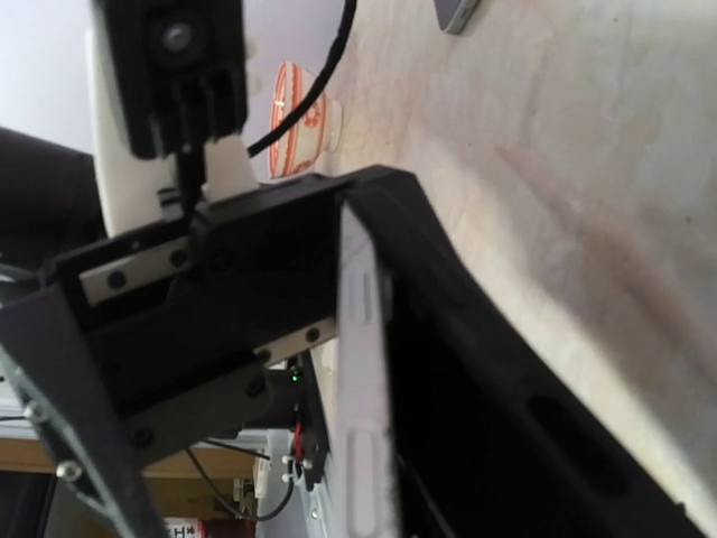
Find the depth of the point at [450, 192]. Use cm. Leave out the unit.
27.9
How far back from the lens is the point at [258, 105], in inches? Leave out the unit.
25.7
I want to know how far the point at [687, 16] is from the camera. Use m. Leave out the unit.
0.132
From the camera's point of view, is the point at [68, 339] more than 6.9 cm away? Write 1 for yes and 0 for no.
1
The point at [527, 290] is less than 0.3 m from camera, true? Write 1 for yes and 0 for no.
1
